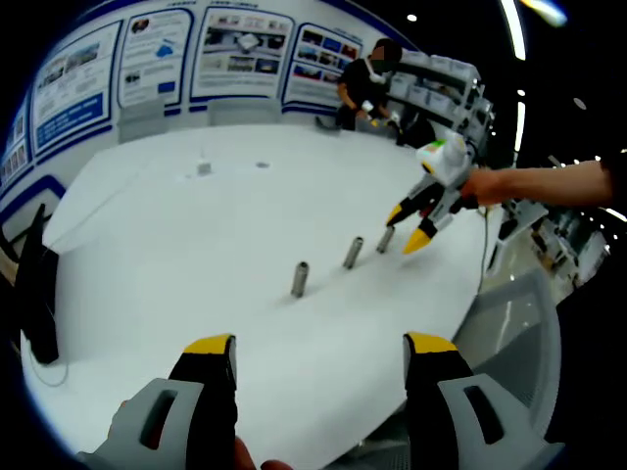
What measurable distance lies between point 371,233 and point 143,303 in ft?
1.364

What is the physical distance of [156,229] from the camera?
0.287 metres

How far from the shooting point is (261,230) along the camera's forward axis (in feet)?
1.139

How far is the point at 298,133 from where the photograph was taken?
3.126 feet

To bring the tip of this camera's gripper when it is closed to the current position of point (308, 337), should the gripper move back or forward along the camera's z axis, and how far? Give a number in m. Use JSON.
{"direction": "forward", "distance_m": 0.111}

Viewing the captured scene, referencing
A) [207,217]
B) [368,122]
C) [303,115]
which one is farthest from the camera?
[303,115]

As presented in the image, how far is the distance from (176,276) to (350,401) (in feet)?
0.883

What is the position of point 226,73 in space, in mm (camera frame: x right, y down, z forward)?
(-870, -1607, 1393)

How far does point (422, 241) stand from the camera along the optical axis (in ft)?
0.988

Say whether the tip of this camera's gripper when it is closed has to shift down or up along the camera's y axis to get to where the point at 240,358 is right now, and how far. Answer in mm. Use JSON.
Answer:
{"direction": "down", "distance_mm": 70}

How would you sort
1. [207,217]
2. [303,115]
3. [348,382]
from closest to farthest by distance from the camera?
[348,382] → [207,217] → [303,115]

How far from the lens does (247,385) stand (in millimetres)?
166

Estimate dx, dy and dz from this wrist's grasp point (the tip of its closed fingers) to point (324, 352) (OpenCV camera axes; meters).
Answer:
(0.006, 0.072, 0.099)

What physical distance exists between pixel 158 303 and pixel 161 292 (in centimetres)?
1.7

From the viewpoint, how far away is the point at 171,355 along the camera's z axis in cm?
16.1

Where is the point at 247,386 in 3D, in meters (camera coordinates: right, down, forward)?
(-0.071, 0.150, 0.165)

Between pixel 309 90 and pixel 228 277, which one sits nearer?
pixel 228 277

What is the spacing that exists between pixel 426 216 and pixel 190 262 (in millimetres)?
368

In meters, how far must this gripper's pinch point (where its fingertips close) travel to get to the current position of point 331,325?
0.139

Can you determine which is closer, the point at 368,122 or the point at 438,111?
the point at 368,122

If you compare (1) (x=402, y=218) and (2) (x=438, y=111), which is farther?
(2) (x=438, y=111)

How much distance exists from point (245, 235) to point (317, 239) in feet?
0.409

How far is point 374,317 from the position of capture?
0.265 meters

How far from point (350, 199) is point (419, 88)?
2.540m

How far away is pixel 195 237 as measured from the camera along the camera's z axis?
11.75 inches

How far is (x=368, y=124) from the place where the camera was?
4.874 ft

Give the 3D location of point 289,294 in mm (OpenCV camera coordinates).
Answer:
(-36, 72, 267)
